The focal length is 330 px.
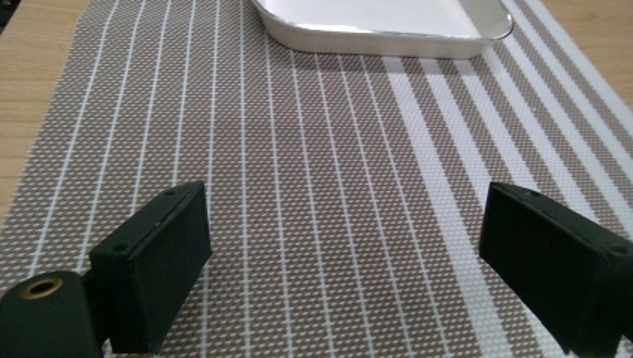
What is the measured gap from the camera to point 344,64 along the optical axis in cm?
17.0

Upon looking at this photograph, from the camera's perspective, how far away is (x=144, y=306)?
6.0cm

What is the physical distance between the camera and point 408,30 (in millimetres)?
196

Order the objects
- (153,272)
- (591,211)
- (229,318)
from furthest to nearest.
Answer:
(591,211)
(229,318)
(153,272)

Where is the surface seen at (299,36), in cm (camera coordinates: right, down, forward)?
(-0.8, -6.9, 15.7)

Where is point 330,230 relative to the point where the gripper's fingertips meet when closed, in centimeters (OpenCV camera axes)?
(-0.4, 1.2, 0.7)

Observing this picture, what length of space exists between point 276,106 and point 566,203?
0.139 m

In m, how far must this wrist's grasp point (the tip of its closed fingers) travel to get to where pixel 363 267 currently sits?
0.025

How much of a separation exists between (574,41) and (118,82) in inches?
11.24

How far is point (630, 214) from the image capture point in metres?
0.150

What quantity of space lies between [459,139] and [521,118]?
4.6cm

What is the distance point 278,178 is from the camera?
0.128 meters

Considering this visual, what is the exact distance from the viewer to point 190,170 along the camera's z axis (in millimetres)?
124

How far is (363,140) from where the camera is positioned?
0.477 ft

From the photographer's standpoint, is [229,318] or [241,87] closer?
[229,318]

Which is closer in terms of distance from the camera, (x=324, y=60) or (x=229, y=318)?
(x=229, y=318)

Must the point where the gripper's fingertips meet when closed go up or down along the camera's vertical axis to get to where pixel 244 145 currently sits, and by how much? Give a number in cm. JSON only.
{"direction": "up", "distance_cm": 2.1}

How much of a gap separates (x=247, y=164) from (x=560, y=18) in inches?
10.37

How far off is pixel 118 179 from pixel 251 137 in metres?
0.052

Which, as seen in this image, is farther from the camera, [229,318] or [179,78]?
[179,78]

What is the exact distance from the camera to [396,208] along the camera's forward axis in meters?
0.130

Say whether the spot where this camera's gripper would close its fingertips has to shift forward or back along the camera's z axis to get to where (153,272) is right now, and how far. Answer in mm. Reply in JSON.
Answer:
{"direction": "back", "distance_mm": 50}

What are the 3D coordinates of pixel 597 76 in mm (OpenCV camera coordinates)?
(181, -66, 207)

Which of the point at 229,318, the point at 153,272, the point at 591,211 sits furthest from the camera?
the point at 591,211

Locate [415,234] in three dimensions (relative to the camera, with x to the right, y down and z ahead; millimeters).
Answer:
(38, 22, 125)

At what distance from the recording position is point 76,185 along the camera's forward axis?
11.3 cm

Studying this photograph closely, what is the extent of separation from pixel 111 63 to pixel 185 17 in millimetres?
47
